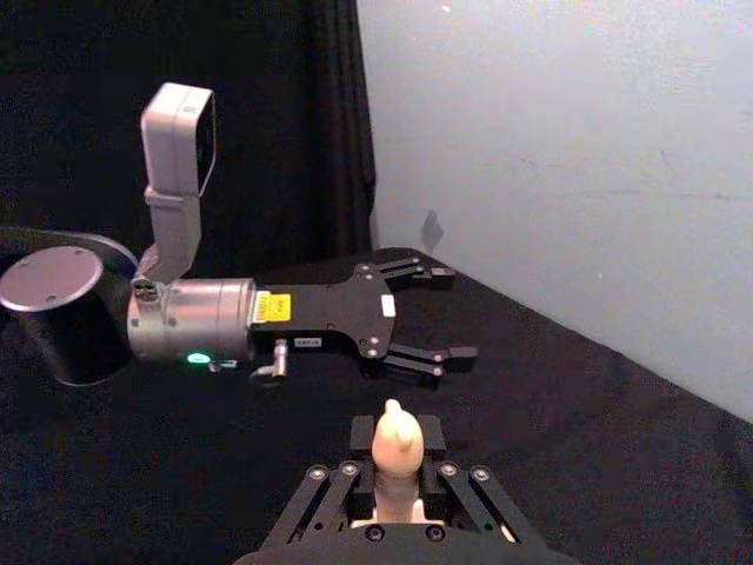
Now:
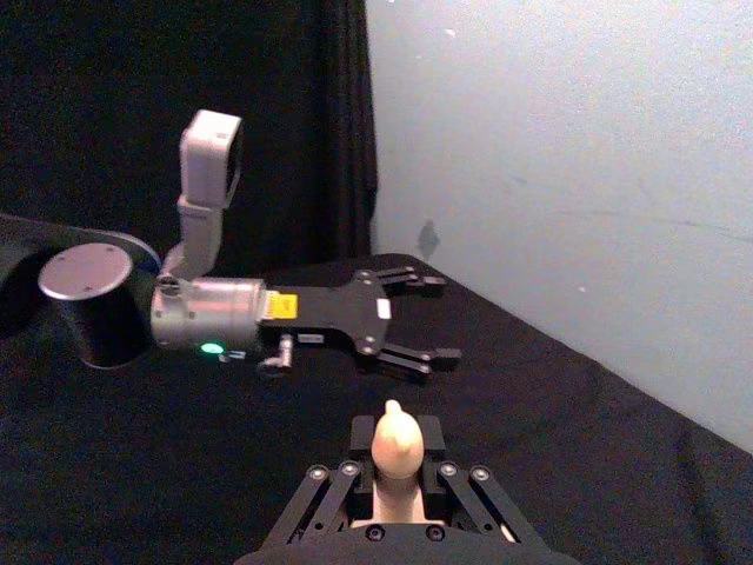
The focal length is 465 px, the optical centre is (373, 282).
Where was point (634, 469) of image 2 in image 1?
[673, 470]
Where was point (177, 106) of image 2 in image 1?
hidden
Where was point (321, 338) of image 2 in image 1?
[320, 341]
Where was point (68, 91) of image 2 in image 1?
[45, 90]
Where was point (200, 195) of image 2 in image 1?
[170, 183]
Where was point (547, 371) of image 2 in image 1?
[567, 364]
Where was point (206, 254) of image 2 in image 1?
[184, 252]
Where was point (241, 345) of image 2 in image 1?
[231, 353]
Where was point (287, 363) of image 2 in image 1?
[282, 371]
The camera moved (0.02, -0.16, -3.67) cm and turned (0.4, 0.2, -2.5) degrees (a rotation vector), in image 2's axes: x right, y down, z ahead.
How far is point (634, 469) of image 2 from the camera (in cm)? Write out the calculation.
Match in image 1: (673, 470)
Lens distortion: small
With the camera's turn undone = (673, 470) rotated by (-0.4, -0.2, 2.5) degrees = (663, 486)
Disparity in x = 663 - 634 = 29 px
Pixels from centre = 663 - 373 = 290 px
Depth = (focal length * move right - pixels from centre * move ahead) / disparity = (465 * 0.02 - 290 * (-3.67)) / 29 = (9.3 - (-1064.3)) / 29 = 1073.6 / 29 = 37.0 cm
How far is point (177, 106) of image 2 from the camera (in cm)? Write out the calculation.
Match in image 1: hidden, so can't triangulate
Estimated depth ~ 80.1 cm
